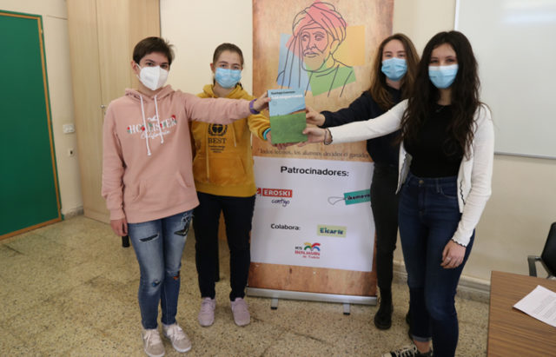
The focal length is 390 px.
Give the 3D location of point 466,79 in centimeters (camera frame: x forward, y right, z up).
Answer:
(157, 75, 40)

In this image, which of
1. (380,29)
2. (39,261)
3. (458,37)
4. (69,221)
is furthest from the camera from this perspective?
(69,221)

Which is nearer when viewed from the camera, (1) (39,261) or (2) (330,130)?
(2) (330,130)

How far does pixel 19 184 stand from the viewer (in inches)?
151

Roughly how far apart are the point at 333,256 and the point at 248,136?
1030 mm

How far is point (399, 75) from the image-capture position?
6.83ft

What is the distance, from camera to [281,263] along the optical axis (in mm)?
2713

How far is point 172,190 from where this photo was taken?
1.91 meters

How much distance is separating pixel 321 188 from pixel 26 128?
3037 millimetres

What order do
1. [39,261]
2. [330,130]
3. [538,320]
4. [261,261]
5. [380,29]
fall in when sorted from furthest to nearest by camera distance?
[39,261]
[261,261]
[380,29]
[330,130]
[538,320]

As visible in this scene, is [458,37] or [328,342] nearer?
[458,37]

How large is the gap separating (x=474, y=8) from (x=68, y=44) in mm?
3774

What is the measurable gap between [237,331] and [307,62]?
1699mm

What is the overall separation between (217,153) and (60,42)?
9.53 feet

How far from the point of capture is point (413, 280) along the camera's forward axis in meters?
1.91

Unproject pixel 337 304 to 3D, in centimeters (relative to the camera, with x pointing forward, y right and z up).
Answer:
(273, 41, -87)

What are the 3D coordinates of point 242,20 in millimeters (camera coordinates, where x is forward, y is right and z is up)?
(3389, -303, 1361)

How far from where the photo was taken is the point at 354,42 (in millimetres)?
2336

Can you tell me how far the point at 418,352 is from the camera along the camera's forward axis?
208 centimetres

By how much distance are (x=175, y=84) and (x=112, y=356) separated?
2.52 meters

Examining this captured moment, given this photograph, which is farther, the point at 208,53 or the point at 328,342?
the point at 208,53

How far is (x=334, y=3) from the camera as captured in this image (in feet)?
7.62

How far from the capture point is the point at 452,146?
1585 mm
